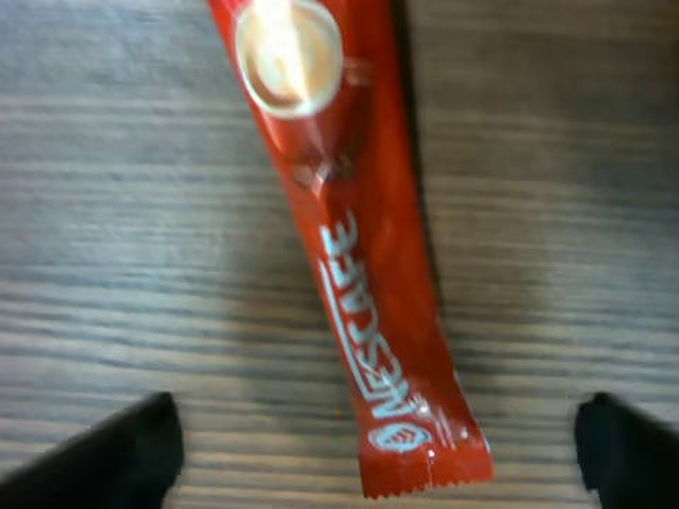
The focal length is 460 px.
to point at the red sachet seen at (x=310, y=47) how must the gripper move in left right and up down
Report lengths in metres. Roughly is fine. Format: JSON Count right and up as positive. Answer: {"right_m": -0.01, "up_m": 0.07}
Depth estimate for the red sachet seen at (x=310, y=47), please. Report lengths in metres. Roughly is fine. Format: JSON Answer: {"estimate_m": 0.07}
